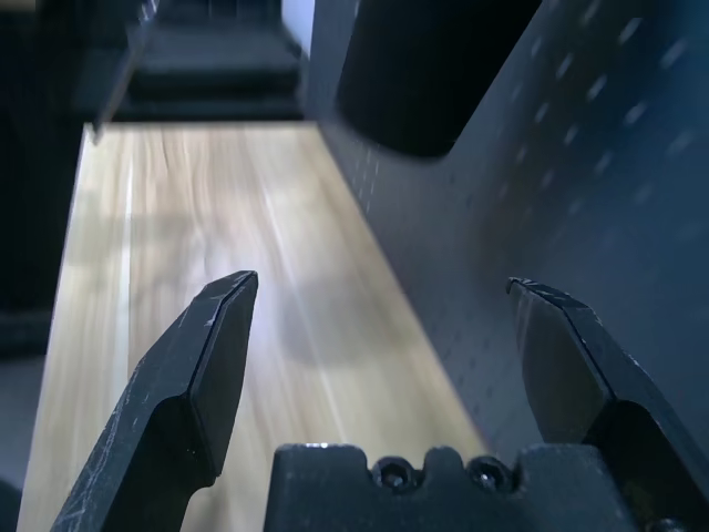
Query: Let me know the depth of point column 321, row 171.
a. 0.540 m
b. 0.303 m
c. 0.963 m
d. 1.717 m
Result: a
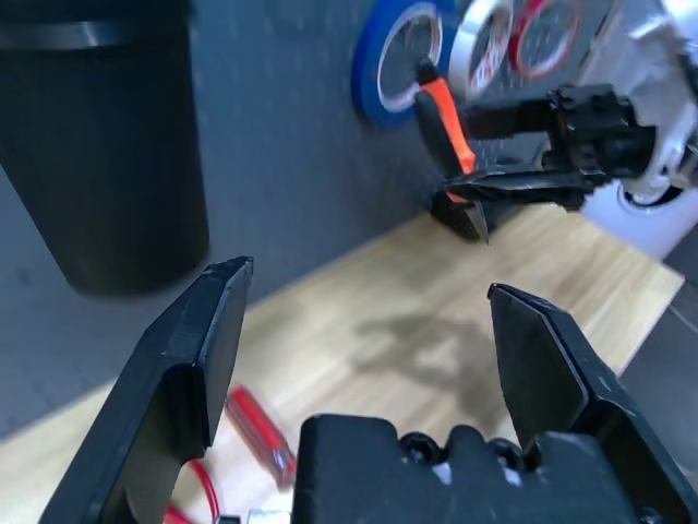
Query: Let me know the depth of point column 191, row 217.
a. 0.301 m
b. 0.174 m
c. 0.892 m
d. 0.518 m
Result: b
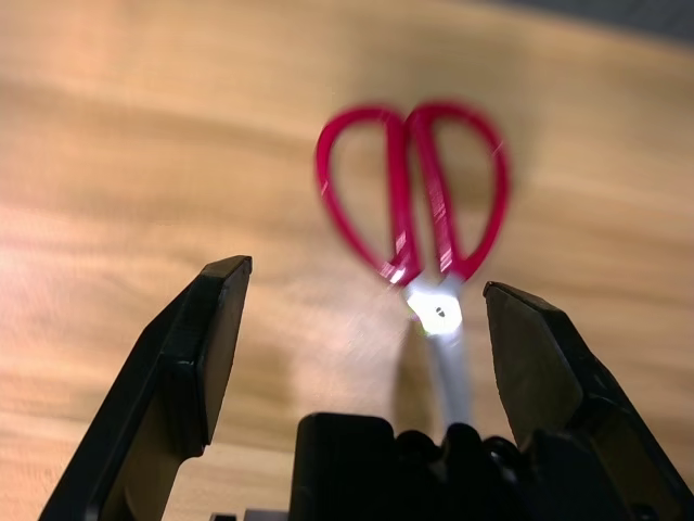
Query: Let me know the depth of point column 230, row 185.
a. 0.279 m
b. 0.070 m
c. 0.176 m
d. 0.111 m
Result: c
